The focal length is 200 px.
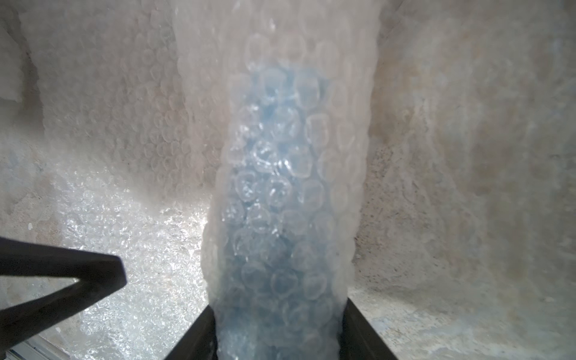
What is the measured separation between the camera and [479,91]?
0.307 ft

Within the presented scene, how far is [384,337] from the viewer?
0.121 metres

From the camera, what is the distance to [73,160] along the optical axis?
0.580ft

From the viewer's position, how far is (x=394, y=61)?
10.1 centimetres

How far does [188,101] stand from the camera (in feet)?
0.447

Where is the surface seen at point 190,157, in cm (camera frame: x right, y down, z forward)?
(-6.3, -2.0, 14.2)

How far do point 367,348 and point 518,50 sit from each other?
131 mm

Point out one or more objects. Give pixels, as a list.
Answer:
- light-blue vase (280, 187)

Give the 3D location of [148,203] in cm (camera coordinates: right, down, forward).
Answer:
(-10.4, 1.1, 15.9)

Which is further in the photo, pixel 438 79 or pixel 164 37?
pixel 164 37

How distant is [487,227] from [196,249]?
17.5 centimetres

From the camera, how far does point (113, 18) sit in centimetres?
14.5

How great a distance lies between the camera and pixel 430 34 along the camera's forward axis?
95mm

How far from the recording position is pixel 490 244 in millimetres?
100

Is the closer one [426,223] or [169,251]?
[426,223]

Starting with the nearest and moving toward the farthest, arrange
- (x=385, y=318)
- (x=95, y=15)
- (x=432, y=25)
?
(x=432, y=25) < (x=385, y=318) < (x=95, y=15)

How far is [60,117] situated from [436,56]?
276mm

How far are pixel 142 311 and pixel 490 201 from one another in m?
0.257
